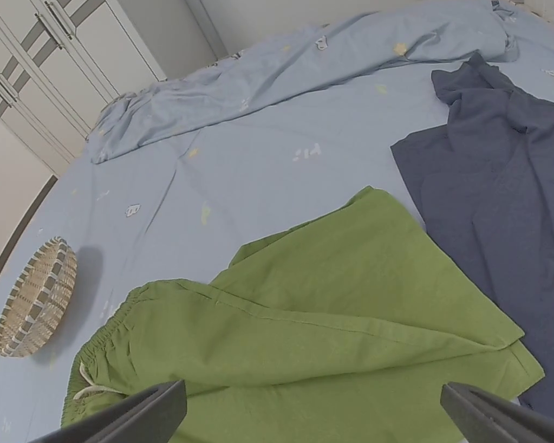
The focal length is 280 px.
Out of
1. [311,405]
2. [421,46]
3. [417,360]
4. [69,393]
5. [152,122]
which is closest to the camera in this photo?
[417,360]

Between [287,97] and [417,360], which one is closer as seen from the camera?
[417,360]

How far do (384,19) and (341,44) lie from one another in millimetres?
142

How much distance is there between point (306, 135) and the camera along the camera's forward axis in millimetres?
505

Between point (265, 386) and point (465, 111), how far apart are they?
462 mm

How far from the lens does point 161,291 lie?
370mm

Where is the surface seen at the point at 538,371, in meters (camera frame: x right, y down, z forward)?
(0.200, 0.112, 0.141)

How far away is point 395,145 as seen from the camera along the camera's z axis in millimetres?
393

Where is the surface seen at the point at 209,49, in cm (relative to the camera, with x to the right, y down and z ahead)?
(-41.5, -102.2, 153.6)

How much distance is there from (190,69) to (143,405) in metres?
1.626

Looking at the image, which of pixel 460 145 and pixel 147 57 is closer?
pixel 460 145

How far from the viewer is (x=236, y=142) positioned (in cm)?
59.4

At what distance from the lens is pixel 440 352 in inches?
7.24

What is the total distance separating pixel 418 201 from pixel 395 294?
5.17 inches

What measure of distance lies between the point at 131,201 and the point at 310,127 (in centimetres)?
43.6

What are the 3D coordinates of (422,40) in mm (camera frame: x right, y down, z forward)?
(310, -413, 520)

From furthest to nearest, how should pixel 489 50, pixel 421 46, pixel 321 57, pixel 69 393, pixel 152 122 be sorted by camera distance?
pixel 152 122
pixel 321 57
pixel 421 46
pixel 489 50
pixel 69 393

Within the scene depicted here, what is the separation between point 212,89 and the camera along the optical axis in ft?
2.440

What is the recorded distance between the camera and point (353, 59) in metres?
0.581

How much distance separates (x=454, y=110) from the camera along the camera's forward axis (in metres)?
0.372

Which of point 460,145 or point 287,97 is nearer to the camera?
point 460,145

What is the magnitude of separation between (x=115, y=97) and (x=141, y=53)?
1.109ft

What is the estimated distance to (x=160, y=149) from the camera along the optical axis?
2.483 ft
